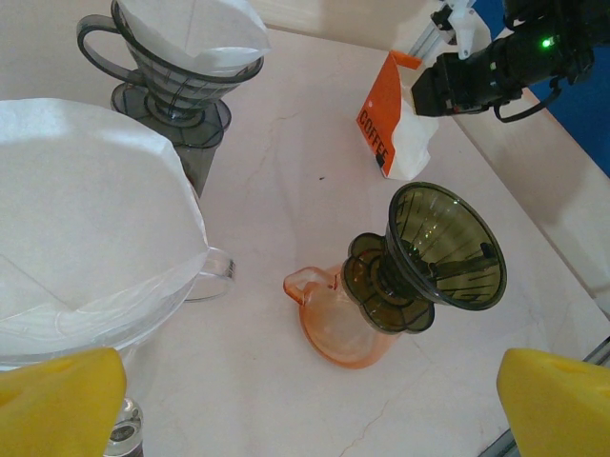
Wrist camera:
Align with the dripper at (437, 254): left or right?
right
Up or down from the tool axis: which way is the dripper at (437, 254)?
down
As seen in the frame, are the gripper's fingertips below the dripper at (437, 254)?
yes
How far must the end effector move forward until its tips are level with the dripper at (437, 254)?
approx. 8.5 in
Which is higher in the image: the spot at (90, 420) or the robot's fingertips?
the robot's fingertips
